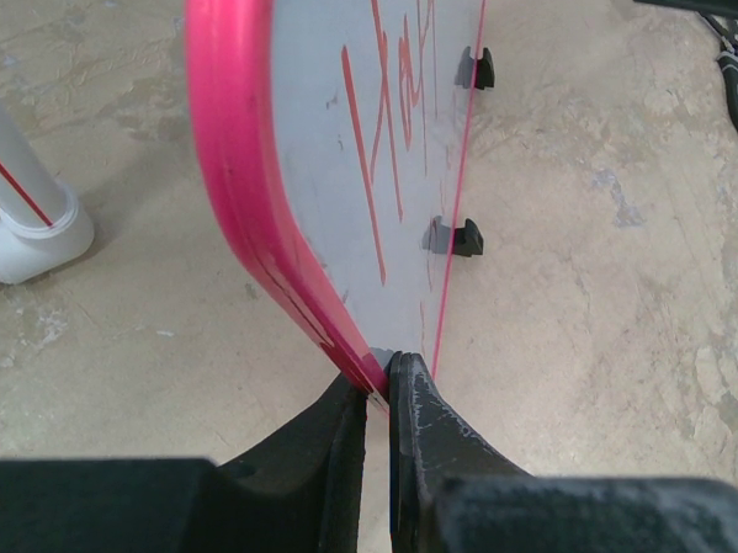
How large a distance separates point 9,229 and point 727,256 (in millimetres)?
506

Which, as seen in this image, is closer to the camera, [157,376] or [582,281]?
[157,376]

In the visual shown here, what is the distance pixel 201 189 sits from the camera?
348 millimetres

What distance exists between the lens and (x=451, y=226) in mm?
355

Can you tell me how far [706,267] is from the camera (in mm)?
414

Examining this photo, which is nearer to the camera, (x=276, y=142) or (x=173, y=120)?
(x=276, y=142)

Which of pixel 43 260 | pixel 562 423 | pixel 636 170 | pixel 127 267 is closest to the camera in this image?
pixel 43 260

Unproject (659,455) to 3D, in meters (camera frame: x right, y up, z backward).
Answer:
(0.204, -0.126, -0.353)

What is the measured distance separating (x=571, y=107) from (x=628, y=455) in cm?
28.2

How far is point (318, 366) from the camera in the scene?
1.069ft

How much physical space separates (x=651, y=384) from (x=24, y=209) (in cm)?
39.7

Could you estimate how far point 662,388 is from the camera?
1.213 feet

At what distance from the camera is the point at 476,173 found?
0.40 metres

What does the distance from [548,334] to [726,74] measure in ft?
1.17

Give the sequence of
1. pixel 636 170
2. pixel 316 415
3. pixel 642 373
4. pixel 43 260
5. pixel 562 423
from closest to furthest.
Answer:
1. pixel 316 415
2. pixel 43 260
3. pixel 562 423
4. pixel 642 373
5. pixel 636 170

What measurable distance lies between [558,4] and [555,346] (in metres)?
0.33

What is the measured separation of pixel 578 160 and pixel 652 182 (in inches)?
2.85

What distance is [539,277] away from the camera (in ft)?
1.24

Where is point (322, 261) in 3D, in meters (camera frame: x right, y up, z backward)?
(-0.007, 0.002, -0.084)

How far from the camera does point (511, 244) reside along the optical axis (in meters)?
0.38

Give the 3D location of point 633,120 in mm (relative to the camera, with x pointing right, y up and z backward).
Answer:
(236, 139, -450)

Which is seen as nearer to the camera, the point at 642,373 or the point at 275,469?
the point at 275,469

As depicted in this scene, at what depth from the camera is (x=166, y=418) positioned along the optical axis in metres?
0.30
